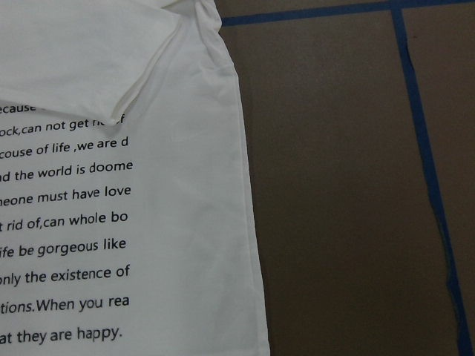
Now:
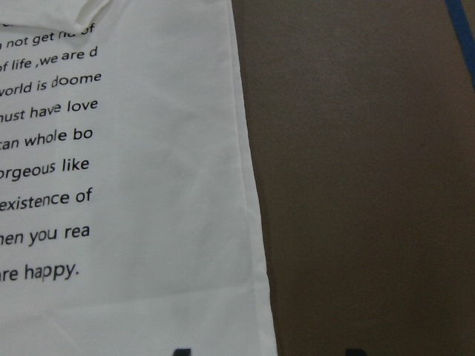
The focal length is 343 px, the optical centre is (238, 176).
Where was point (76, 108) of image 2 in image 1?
[112, 193]
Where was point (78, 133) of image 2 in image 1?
[115, 216]
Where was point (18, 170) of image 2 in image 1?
[66, 246]
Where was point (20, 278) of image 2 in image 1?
[74, 338]
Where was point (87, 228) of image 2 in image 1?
[126, 298]
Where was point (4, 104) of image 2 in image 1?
[48, 185]
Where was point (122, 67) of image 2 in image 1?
[151, 159]
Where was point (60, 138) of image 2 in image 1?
[100, 220]
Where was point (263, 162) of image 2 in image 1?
[266, 249]
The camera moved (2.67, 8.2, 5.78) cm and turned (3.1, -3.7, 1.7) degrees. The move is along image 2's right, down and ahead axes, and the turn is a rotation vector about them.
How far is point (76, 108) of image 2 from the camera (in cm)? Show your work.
In image 1: (112, 193)
Lens distortion: small
Without the rotation = (112, 193) rotated by (-3.1, 3.7, -1.7) degrees = (137, 214)
Disparity in y = 214 − 108 = 106 px
Pixels from centre = 214 − 176 = 38 px
Depth = (focal length × move down − pixels from centre × move ahead) ÷ disparity = (343 × 8.2 − 38 × 5.78) ÷ 106 = (2812.6 − 219.64) ÷ 106 = 2592.96 ÷ 106 = 24.5 cm
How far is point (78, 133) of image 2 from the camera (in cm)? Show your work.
In image 1: (115, 216)
Lens distortion: small
Without the rotation = (115, 216) rotated by (-3.1, 3.7, -1.7) degrees = (140, 237)
Disparity in y = 237 − 133 = 104 px
Pixels from centre = 237 − 176 = 61 px
Depth = (focal length × move down − pixels from centre × move ahead) ÷ disparity = (343 × 8.2 − 61 × 5.78) ÷ 104 = (2812.6 − 352.58) ÷ 104 = 2460.02 ÷ 104 = 23.7 cm
